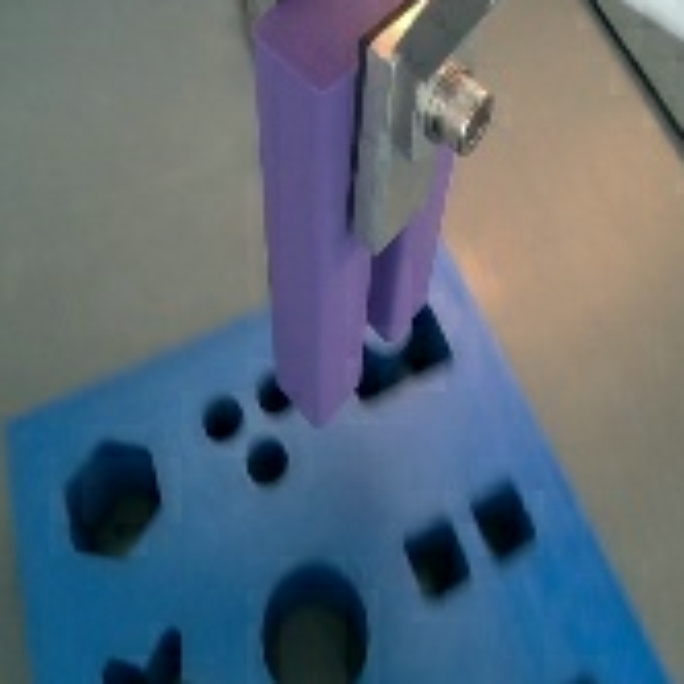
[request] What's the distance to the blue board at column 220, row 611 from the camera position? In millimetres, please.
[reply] The range from the camera to the blue board at column 220, row 611 is 262 mm.
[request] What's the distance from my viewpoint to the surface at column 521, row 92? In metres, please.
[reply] The depth of the surface at column 521, row 92 is 0.471 m.
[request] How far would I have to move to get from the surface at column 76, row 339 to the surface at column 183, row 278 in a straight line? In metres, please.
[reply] Measured point to point, the surface at column 76, row 339 and the surface at column 183, row 278 are 0.068 m apart.
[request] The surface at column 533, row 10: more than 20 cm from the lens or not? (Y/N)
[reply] Y
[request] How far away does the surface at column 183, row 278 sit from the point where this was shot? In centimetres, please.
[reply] From the viewpoint of this photo, the surface at column 183, row 278 is 38.9 cm away.
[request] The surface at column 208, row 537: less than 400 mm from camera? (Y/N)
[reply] Y
